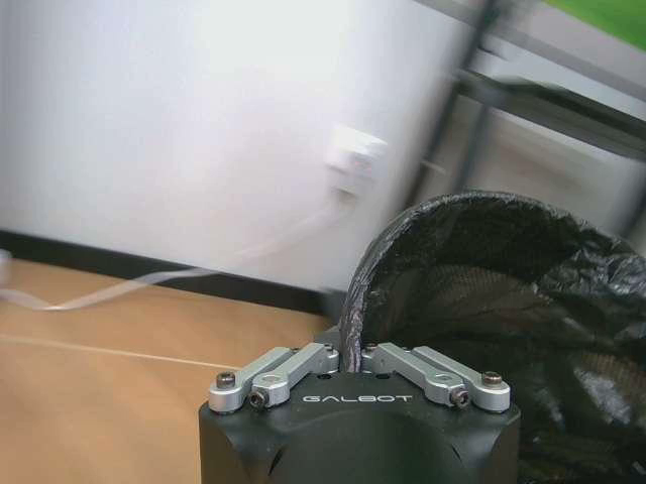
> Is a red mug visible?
no
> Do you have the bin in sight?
yes
